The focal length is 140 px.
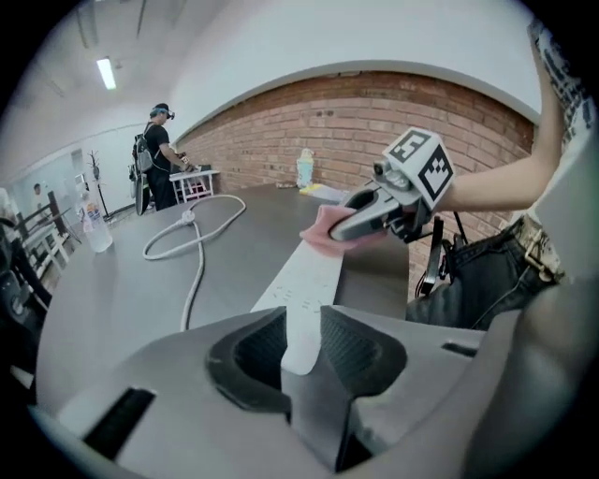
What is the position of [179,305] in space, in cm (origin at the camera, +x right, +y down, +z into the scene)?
(-17.5, 9.8, 15.8)

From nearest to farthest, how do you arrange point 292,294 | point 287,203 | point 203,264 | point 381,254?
point 292,294, point 203,264, point 381,254, point 287,203

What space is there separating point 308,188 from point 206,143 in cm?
197.5

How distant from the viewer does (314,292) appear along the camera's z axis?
0.176 meters

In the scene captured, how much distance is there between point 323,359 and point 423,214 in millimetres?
214

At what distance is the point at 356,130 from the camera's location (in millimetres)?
614

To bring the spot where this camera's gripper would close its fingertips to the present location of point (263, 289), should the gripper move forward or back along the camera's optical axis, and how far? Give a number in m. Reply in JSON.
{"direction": "forward", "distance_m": 0.097}

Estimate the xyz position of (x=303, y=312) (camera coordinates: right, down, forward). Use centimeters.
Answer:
(0.5, 8.4, 15.1)

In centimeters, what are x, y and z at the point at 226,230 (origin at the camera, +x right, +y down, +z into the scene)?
(-19.3, -2.0, 34.8)

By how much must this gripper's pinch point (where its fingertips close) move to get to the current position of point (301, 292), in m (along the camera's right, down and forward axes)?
(-0.005, 0.016, 0.065)

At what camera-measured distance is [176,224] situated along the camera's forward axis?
0.338m

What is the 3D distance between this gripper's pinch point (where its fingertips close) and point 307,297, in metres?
0.061

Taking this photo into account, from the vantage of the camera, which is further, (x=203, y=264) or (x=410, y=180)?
(x=203, y=264)

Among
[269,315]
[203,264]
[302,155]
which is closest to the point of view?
[269,315]

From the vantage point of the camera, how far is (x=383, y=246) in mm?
332

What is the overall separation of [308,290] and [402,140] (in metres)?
0.245

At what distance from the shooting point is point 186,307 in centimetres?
15.5

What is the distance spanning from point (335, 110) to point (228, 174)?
1.358m

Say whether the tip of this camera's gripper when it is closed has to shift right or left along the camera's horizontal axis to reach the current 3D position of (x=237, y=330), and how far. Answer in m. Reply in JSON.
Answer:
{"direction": "left", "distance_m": 0.043}

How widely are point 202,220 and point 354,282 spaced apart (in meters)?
0.447

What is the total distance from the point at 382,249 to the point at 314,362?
299 millimetres

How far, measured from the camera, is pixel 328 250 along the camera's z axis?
0.254 metres

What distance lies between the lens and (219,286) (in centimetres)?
20.0

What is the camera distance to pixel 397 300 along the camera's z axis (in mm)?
195

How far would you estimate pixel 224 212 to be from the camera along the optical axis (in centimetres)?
44.4

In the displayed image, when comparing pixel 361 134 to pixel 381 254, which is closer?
pixel 381 254

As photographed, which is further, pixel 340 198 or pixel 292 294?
pixel 340 198
